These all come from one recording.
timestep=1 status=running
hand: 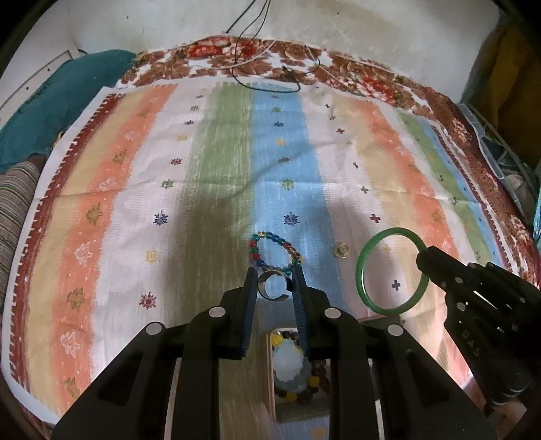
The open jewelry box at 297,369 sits 18.7 cm from the camera.
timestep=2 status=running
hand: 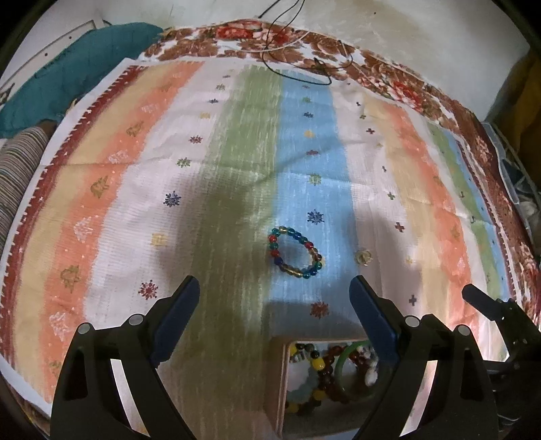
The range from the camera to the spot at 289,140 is 32.3 cm.
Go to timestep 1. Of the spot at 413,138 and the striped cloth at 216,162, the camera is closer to the striped cloth at 216,162.
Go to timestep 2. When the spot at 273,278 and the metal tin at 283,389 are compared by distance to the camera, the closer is the metal tin at 283,389.
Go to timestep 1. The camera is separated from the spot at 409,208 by 33.9 cm.
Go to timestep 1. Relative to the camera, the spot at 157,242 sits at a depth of 24.1 cm.
